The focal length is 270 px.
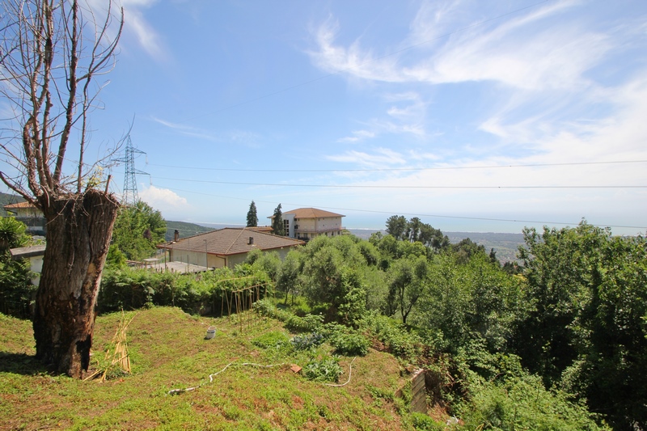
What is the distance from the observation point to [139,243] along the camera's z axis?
26.9 metres

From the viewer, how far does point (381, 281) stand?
1898 centimetres

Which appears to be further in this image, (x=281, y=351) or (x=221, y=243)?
(x=221, y=243)

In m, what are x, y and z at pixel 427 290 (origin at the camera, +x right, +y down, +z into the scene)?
(4.70, 3.40, 12.29)

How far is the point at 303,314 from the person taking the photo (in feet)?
39.5

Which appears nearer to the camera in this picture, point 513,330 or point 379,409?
point 379,409

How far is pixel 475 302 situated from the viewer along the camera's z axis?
9.96 meters

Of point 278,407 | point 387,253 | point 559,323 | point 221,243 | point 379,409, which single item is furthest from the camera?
point 387,253

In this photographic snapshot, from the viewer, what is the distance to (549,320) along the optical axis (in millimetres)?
10828

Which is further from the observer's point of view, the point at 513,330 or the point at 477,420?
the point at 513,330

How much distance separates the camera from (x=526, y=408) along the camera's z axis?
486 cm

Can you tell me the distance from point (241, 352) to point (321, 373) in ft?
6.77

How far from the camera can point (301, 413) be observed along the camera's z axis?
4.03 m

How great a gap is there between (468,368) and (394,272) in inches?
491

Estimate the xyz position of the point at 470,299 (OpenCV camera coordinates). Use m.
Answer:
(5.35, 3.07, 9.91)

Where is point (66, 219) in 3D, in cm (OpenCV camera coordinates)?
(-429, 7, 454)

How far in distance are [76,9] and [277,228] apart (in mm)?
44068

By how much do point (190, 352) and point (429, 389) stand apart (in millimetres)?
5955

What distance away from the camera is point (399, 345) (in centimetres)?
774

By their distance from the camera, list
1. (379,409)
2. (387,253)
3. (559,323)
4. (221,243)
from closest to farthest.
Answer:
1. (379,409)
2. (559,323)
3. (221,243)
4. (387,253)

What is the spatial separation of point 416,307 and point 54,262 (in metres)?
14.4

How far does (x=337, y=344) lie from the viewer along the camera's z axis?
7414mm

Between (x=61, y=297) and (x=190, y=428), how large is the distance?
332 cm
